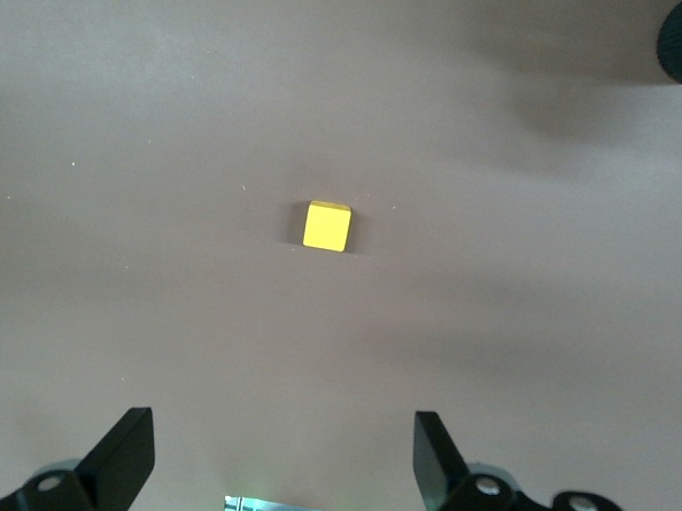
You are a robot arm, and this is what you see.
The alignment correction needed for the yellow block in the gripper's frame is 2.8 centimetres to the right and 6.6 centimetres up.
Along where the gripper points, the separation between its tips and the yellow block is 36.8 centimetres.
